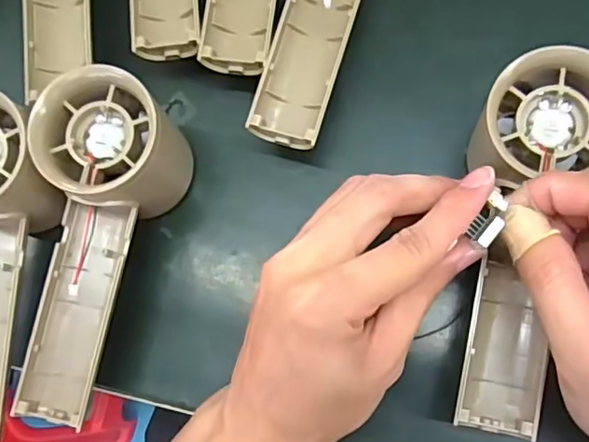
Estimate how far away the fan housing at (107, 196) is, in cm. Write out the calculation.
Endpoints: (100, 65), (77, 431)
Actual size ≈ 17.1 cm
Size in pixels = √((100 - 77)² + (431 - 65)²) = 367 px
Focal length ≈ 550 px
Distance from the camera = focal length × actual size / size in pixels = 550 × 17.1 / 367 = 25.6 cm
